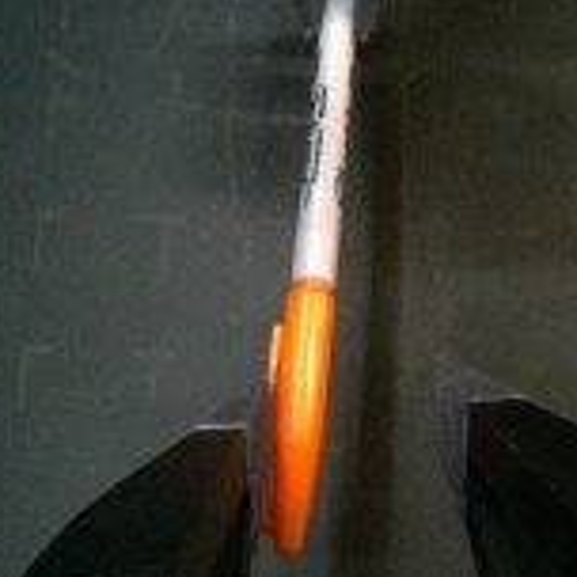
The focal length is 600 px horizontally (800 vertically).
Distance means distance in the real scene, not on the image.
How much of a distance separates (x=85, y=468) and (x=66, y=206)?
0.228 ft

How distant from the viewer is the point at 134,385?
204 mm

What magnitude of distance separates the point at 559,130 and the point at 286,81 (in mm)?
99

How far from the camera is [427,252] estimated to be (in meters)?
0.20

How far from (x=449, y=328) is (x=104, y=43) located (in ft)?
0.49

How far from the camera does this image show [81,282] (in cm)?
21.2

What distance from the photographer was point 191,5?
0.23 meters

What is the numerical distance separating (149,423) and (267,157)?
0.08 m

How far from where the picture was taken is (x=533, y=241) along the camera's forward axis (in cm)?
20.0

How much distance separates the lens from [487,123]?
0.21 metres

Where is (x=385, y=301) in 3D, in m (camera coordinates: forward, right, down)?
(0.202, 0.033, 0.003)

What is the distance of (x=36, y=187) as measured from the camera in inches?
8.67

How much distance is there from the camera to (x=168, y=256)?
0.691 feet

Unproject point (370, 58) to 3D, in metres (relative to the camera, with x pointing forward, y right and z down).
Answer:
(0.219, 0.030, -0.063)
